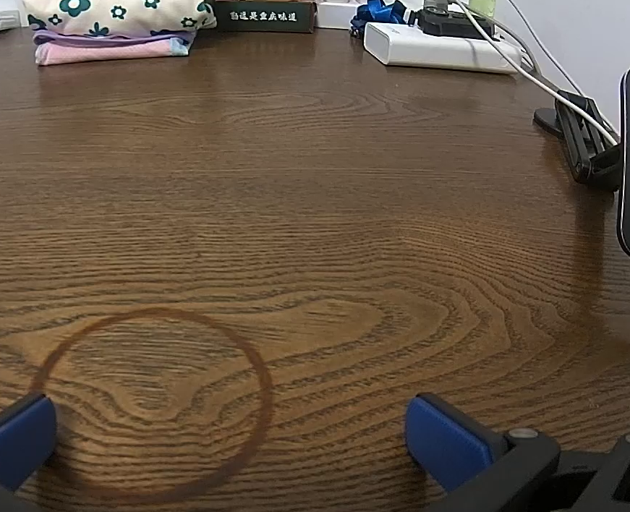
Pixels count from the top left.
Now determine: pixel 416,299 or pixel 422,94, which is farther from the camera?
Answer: Pixel 422,94
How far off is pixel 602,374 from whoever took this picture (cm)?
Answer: 18.0 cm
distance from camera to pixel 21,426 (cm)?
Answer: 10.2 cm
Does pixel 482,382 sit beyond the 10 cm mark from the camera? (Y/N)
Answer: Y
